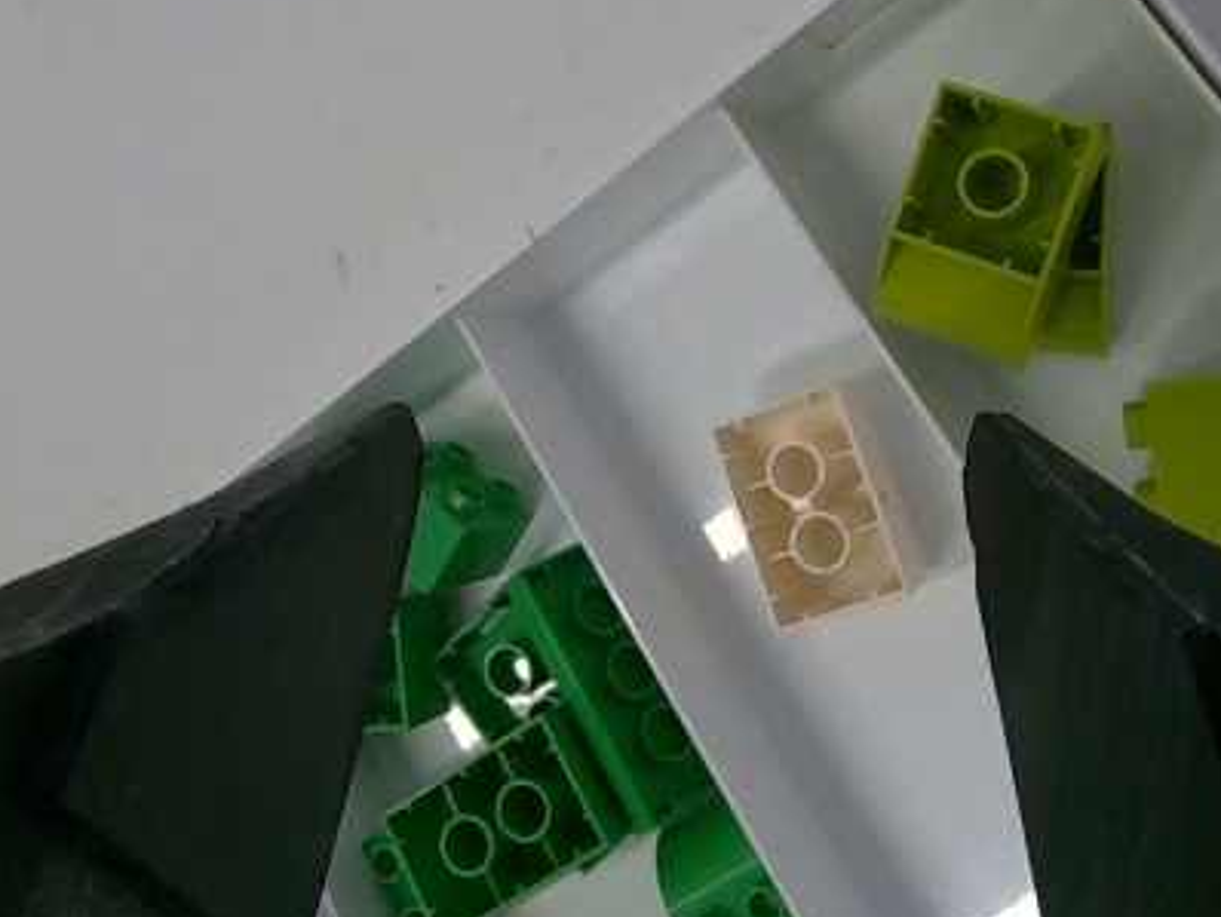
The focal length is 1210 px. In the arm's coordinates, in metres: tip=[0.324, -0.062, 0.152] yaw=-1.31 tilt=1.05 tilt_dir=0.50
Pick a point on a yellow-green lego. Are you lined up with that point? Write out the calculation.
Yellow-green lego: at (1201, 430)
Going straight down, the gripper lands at: (941, 437)
Offset right in the picture: about 0.055 m
Offset up in the picture: about 0.001 m
Picture right, in the arm's axes = (cos(yaw), sin(yaw)) = (cos(-1.31), sin(-1.31)) = (0.258, -0.966)
Picture up, in the arm's axes = (-sin(yaw), cos(yaw)) = (0.966, 0.258)
Move = offset right * picture right + offset up * picture up = 0.055 * (0.258, -0.966) + 0.001 * (0.966, 0.258) = (0.015, -0.053) m
Target = tip + move = (0.324, -0.062) + (0.015, -0.053) = (0.339, -0.115) m
Distance to move = sqrt(0.015^2 + (-0.053)^2) = 0.055 m
Lined up (within 0.02 m)? 0.055 >= 0.02, so no
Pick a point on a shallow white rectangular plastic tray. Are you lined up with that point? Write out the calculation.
Shallow white rectangular plastic tray: at (701, 292)
Going straight down, the gripper lands at: (941, 437)
Offset right in the picture: about -0.059 m
Offset up in the picture: about 0.035 m
Picture right, in the arm's axes = (cos(yaw), sin(yaw)) = (cos(-1.31), sin(-1.31)) = (0.258, -0.966)
Picture up, in the arm's axes = (-sin(yaw), cos(yaw)) = (0.966, 0.258)
Move = offset right * picture right + offset up * picture up = -0.059 * (0.258, -0.966) + 0.035 * (0.966, 0.258) = (0.019, 0.066) m
Target = tip + move = (0.324, -0.062) + (0.019, 0.066) = (0.343, 0.004) m
Distance to move = sqrt(0.019^2 + 0.066^2) = 0.069 m
Lined up (within 0.02 m)? 0.069 >= 0.02, so no
